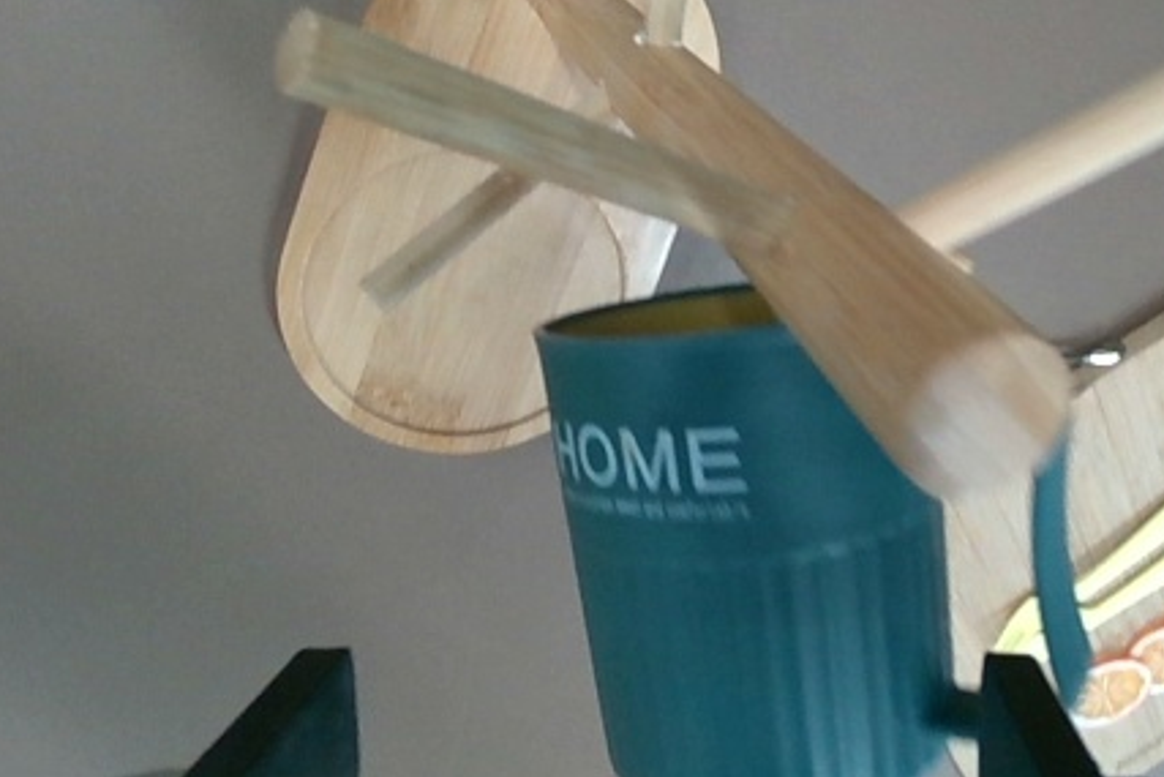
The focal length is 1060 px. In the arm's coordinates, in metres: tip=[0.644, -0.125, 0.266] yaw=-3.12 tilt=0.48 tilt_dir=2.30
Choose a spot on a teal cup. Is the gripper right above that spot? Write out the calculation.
Teal cup: at (751, 592)
Going straight down, the gripper lands at: (616, 577)
Gap right in the image: about 0.020 m
Gap up in the image: about 0.004 m
Image right, in the arm's axes = (cos(yaw), sin(yaw)) = (cos(-3.12), sin(-3.12)) = (-1.000, -0.022)
Image up, in the arm's axes = (-sin(yaw), cos(yaw)) = (0.022, -1.000)
Move = gap right * image right + gap up * image up = 0.020 * (-1.000, -0.022) + 0.004 * (0.022, -1.000) = (-0.020, -0.004) m
Target = tip + move = (0.644, -0.125) + (-0.020, -0.004) = (0.624, -0.129) m
Distance to move = sqrt((-0.020)^2 + (-0.004)^2) = 0.02040 m
Lined up (within 0.02 m)? 0.02040 >= 0.02, so no
